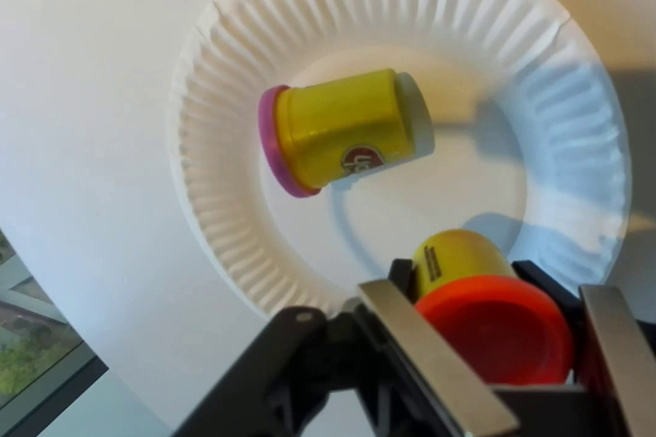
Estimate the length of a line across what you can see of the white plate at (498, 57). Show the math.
Actual size ≈ 21.6 cm
Opposite edges: (171, 157), (629, 157)
Size in the image = 629 - 171 = 458 px
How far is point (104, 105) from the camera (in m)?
0.264
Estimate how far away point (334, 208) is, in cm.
24.5
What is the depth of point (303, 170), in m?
0.186
